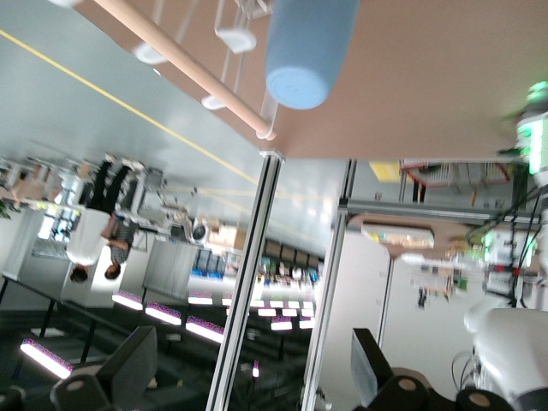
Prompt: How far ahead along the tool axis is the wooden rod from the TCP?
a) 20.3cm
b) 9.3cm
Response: b

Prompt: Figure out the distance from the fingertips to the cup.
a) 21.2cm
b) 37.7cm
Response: a

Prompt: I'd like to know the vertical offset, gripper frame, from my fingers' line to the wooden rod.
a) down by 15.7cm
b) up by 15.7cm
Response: b

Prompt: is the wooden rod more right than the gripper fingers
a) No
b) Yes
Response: a

